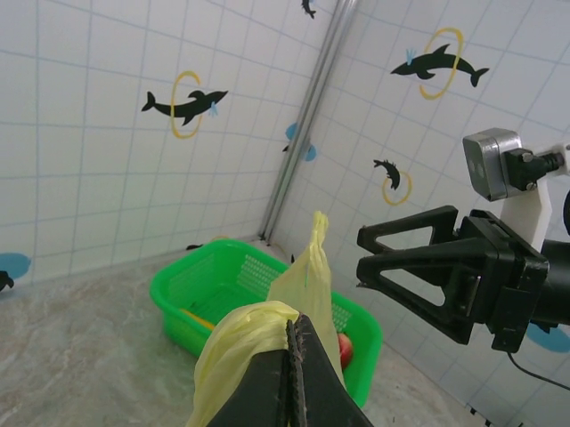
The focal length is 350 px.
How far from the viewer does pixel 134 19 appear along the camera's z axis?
1.714 ft

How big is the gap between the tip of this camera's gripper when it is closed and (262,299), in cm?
65.4

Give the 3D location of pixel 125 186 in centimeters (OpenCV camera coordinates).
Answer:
(-29.9, -5.4, 65.4)

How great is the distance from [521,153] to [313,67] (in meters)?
0.73

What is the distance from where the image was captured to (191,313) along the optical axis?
643 mm

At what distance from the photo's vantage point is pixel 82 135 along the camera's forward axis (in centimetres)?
55.5

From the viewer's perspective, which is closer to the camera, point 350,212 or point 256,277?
point 256,277

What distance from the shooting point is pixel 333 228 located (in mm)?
914

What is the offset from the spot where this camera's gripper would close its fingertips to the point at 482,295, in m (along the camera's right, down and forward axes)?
(0.115, 0.015, 0.108)

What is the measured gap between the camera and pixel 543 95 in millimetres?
605

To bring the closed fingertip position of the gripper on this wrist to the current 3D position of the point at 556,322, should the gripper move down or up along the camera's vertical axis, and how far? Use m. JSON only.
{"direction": "down", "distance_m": 0.037}

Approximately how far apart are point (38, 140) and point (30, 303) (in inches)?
10.36

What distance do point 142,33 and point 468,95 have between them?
0.60m

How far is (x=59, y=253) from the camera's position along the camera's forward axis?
0.63 metres

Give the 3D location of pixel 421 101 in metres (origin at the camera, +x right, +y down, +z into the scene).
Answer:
(0.292, -0.240, 0.735)

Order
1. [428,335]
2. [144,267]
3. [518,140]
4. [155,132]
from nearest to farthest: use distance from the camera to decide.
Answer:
[518,140] < [155,132] < [144,267] < [428,335]

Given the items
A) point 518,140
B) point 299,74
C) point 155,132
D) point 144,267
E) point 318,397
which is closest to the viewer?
point 318,397

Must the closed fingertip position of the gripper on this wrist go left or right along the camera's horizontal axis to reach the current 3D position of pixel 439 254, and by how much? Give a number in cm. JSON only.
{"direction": "right", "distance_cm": 9.3}

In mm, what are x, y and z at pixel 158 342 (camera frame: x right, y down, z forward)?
(-206, 211, 573)

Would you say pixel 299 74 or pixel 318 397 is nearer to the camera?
pixel 318 397

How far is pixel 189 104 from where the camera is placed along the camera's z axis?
664mm

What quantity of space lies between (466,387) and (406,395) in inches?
7.44

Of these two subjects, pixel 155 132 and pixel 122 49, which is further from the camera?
pixel 155 132

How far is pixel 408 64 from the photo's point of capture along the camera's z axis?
0.74 metres

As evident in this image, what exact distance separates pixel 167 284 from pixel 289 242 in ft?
1.57

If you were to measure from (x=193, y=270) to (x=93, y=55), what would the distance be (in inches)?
15.22

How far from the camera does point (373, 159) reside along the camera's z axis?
0.82m
